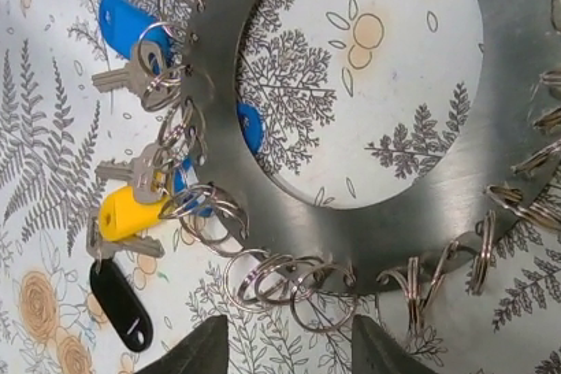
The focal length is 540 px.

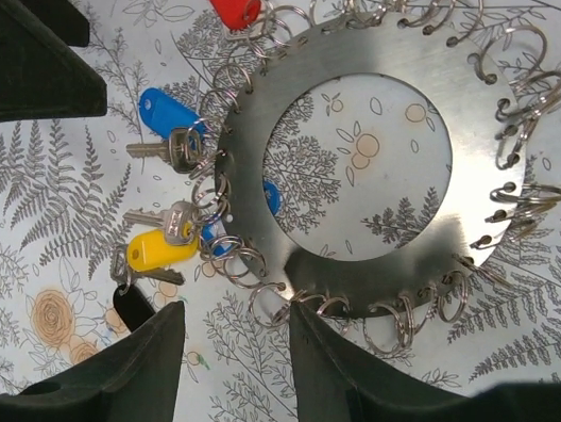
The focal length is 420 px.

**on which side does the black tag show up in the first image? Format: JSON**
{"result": "left"}

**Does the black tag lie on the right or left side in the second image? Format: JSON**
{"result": "left"}

